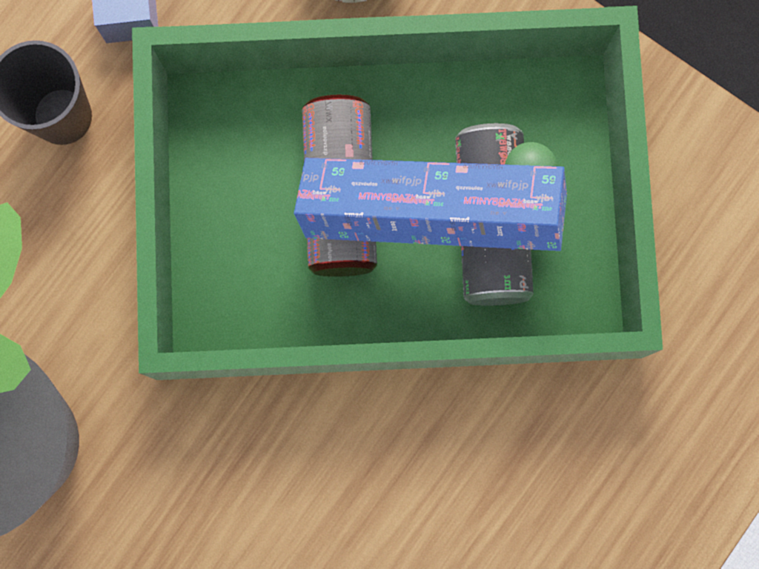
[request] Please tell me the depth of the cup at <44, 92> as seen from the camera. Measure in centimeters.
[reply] 102.0 cm, roughly.
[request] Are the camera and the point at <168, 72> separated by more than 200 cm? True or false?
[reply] False
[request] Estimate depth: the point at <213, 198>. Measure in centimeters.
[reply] I'd estimate 101.4 cm.
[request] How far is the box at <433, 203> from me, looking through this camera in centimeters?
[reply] The camera is 89.6 cm from the box at <433, 203>.
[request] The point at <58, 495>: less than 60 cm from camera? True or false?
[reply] False
